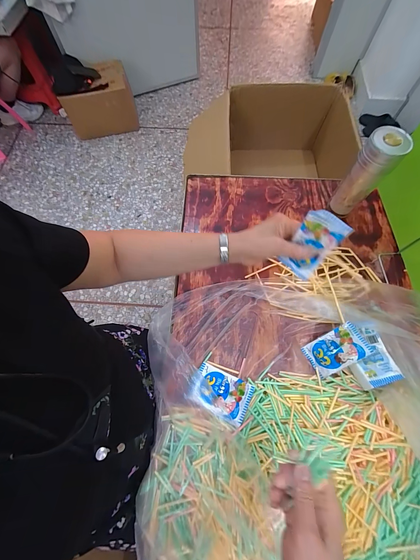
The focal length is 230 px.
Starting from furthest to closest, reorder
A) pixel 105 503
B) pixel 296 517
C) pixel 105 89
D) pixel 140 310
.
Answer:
pixel 105 89 → pixel 140 310 → pixel 105 503 → pixel 296 517

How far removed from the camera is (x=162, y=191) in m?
1.357

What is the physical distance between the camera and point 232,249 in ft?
1.163

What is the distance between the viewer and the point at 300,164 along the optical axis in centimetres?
105.3

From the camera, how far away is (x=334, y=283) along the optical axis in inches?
18.98

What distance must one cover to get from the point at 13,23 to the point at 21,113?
0.470m

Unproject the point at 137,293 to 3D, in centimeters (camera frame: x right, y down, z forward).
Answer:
(-35.9, 6.6, 115.6)

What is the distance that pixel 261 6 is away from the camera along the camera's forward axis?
1587 mm

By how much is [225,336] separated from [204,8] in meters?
2.623

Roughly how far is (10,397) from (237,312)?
1.214 ft

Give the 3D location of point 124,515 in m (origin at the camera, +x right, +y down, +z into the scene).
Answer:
(-0.145, 0.399, 0.394)

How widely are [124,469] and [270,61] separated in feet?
7.308

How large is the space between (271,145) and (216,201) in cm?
66.7

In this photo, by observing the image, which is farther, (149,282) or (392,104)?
(392,104)

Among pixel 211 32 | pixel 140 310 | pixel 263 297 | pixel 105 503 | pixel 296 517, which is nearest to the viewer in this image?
pixel 296 517

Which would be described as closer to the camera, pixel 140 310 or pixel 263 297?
pixel 263 297

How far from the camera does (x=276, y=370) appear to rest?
1.453 ft

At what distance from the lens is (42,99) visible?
155.6 centimetres

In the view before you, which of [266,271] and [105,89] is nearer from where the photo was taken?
[266,271]

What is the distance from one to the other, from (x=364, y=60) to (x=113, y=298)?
1.936 meters

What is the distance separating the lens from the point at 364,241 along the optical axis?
534 mm

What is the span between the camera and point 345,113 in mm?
846

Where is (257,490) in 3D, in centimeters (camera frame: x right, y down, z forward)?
(7.2, 31.9, 35.1)
